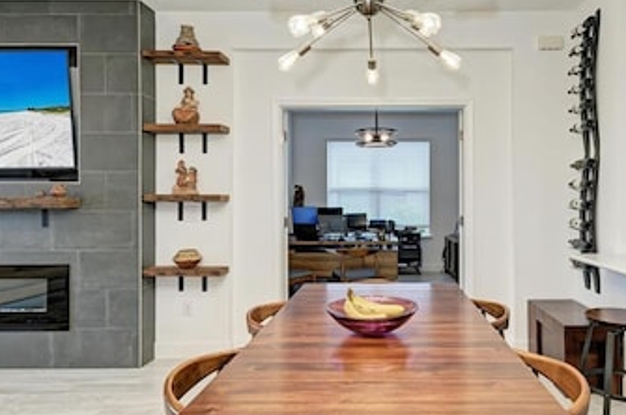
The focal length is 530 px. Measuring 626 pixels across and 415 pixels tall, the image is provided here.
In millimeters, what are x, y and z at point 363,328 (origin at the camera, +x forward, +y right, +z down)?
(1748, 175, 397)

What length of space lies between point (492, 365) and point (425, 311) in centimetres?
72

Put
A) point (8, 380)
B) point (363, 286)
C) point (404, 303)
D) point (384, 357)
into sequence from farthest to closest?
point (8, 380) → point (363, 286) → point (404, 303) → point (384, 357)

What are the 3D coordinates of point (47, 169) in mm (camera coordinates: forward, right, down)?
(4173, -1910, -287)

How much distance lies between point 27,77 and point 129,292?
173 cm

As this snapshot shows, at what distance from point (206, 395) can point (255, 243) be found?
3.01 m

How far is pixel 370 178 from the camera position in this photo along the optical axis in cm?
929

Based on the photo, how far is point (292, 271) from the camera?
7112 mm

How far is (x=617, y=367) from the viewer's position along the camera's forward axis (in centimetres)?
294

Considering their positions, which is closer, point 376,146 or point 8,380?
point 8,380

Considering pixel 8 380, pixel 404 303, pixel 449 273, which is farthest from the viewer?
pixel 449 273

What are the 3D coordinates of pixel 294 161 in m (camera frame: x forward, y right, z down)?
(9.44, -0.28, -0.81)

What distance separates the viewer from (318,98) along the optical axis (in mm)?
4212

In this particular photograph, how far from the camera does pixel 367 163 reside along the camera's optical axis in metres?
9.30

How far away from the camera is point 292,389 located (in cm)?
134

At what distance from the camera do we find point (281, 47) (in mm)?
4206

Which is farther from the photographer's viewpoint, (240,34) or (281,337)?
(240,34)

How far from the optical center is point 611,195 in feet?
10.7

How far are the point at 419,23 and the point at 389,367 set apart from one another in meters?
1.27

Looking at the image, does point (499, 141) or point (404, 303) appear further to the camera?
point (499, 141)

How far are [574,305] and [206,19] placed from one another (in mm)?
3513

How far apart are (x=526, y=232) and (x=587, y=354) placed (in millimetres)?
1428

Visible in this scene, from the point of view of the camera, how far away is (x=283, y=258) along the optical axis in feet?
14.2
